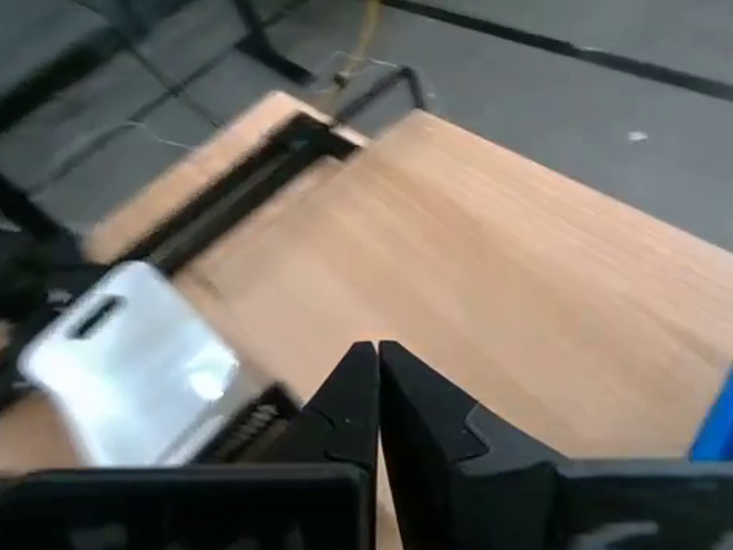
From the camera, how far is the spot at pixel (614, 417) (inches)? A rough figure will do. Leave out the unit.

8

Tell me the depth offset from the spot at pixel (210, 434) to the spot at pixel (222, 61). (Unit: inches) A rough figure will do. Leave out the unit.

89

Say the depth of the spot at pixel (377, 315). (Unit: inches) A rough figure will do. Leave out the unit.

11

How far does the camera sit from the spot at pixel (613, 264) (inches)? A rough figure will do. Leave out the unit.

10

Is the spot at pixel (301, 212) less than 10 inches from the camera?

nope

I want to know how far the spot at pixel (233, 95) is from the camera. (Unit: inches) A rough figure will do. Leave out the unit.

95

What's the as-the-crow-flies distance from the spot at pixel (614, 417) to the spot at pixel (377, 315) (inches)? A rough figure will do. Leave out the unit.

5

